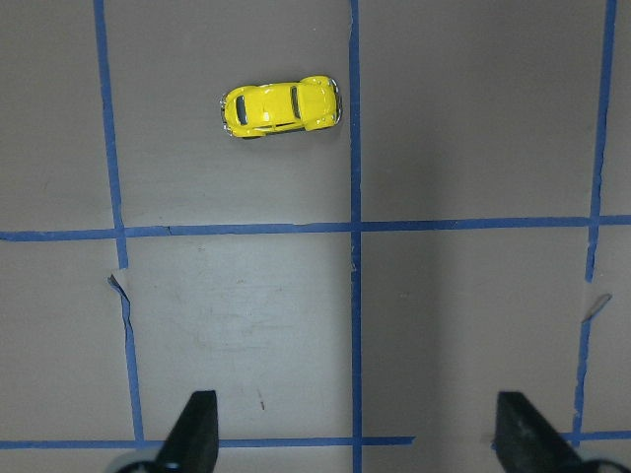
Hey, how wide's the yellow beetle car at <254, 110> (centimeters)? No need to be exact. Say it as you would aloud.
four centimetres

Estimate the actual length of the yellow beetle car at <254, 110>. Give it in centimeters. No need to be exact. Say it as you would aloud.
eleven centimetres

